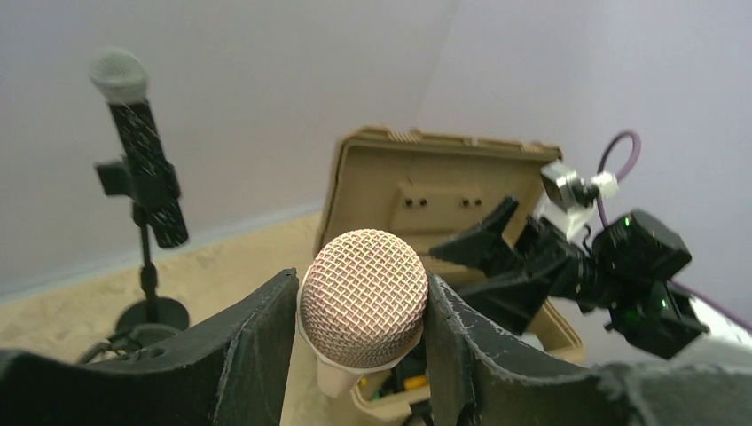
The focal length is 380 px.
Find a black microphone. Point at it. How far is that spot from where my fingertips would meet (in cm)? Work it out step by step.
Where the fingertips would meet: pixel (361, 279), depth ≈ 14.8 cm
Black microphone: pixel (118, 77), depth ≈ 37.8 cm
Ahead = object depth - fingertip depth = 37.8 - 14.8 = 23.0 cm
Right of the fingertips ≈ -25.7 cm
Down from the fingertips ≈ -16.3 cm
Straight-line distance = √(ahead² + right² + down²) = √(23.0² + (-25.7)² + (-16.3)²) = 38.1 cm
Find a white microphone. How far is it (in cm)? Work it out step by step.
Location: (364, 287)
Edges: (337, 237), (387, 368)
Size in the image = √((387 - 337)² + (368 - 237)²) = 140 px
Real size ≈ 4.6 cm
Depth = focal length × real size / size in the image = 380 × 4.6 / 140 = 12.5 cm
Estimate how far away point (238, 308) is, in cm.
10.1
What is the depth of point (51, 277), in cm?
65.0
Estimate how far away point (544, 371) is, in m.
0.04
